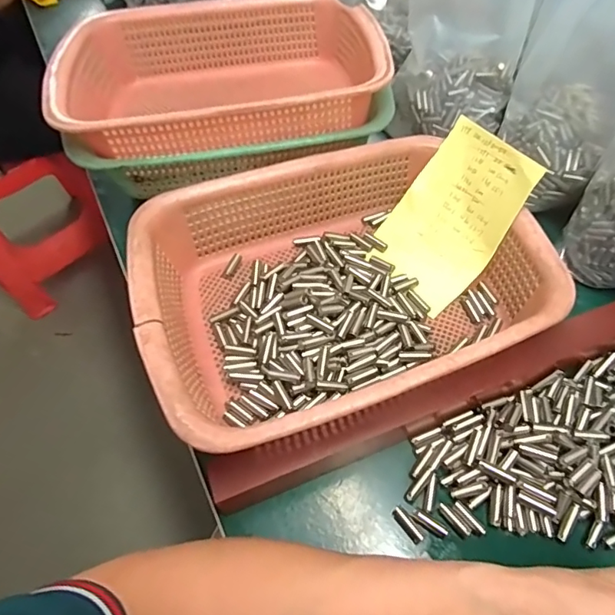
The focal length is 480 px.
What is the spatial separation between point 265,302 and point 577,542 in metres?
0.280

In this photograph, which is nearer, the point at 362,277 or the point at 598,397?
the point at 598,397

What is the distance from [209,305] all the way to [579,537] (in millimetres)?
319

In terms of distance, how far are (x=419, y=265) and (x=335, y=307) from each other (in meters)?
0.091

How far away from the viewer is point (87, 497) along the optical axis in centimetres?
133.5

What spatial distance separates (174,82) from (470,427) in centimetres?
47.6

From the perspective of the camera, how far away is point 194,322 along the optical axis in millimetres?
400

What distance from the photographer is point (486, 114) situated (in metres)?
0.457

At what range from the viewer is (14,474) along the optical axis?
130.3 cm

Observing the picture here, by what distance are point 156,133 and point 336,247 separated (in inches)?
7.01

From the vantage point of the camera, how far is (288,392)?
1.153 ft

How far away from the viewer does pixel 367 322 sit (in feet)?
1.277

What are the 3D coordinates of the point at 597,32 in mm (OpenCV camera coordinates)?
(230, -218, 354)

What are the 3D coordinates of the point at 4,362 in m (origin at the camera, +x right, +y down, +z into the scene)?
(-0.767, 0.135, 1.320)

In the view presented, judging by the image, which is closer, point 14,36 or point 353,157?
point 353,157

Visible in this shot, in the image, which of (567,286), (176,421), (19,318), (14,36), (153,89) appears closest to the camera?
(176,421)

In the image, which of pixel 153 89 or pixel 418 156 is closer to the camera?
pixel 418 156

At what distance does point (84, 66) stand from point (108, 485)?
1.149 metres

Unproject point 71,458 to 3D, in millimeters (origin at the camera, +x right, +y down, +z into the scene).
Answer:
(-609, 391, 1348)

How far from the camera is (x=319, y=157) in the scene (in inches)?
16.11

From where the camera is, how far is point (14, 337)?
1.330 metres

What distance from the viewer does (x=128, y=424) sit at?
4.527 feet

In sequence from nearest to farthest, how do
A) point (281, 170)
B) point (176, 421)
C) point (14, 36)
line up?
1. point (176, 421)
2. point (281, 170)
3. point (14, 36)
